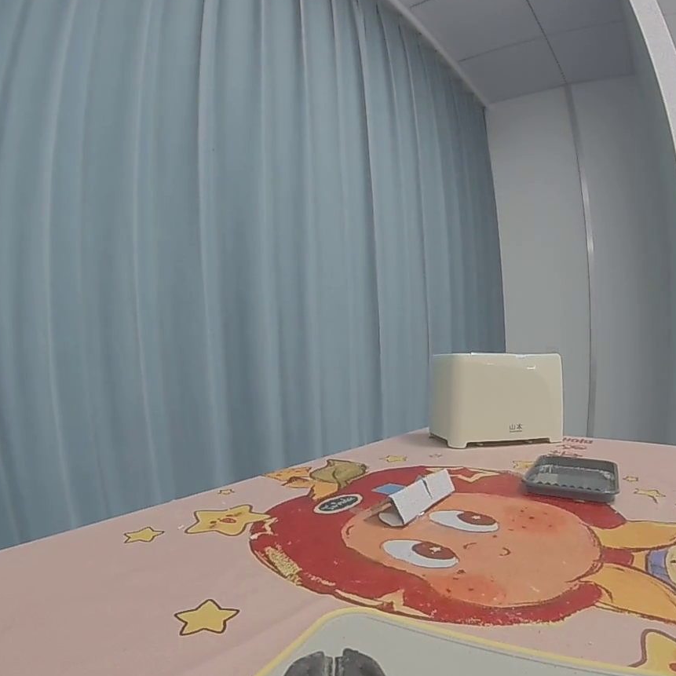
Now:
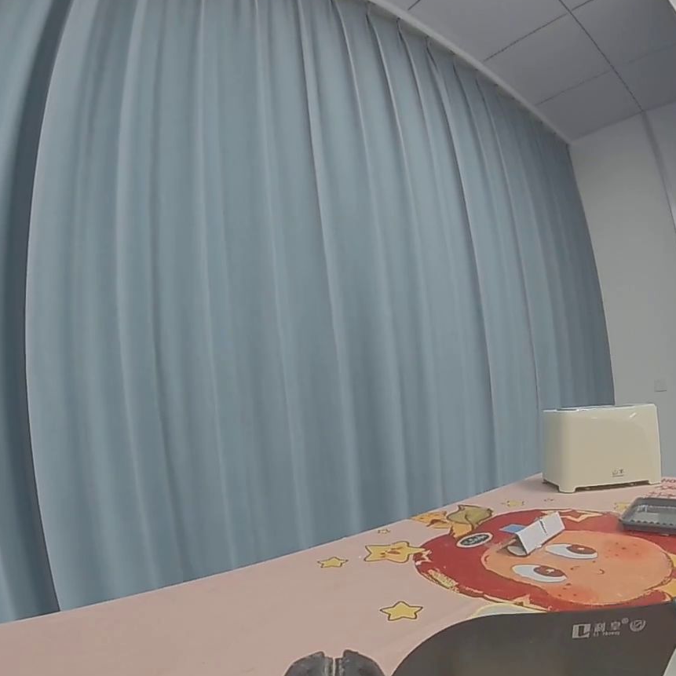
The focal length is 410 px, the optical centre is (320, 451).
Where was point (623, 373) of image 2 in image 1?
[515, 340]
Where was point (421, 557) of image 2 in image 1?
[261, 527]
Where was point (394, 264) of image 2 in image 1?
[281, 197]
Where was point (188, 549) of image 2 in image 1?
[25, 516]
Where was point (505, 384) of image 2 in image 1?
[395, 339]
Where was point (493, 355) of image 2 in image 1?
[384, 307]
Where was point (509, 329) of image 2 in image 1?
[404, 282]
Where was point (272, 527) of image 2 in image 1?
[124, 488]
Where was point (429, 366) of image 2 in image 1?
[312, 311]
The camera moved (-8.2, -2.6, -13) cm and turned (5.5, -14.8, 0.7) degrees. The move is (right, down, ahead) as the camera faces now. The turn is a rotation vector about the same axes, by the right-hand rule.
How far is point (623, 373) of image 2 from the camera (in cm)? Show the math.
Same point in image 1: (515, 340)
Lens distortion: too large to triangulate
Depth by eye ≈ 246.3 cm
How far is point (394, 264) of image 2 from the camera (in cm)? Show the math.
Same point in image 1: (281, 197)
Lens distortion: too large to triangulate
Depth by eye ≈ 132.6 cm
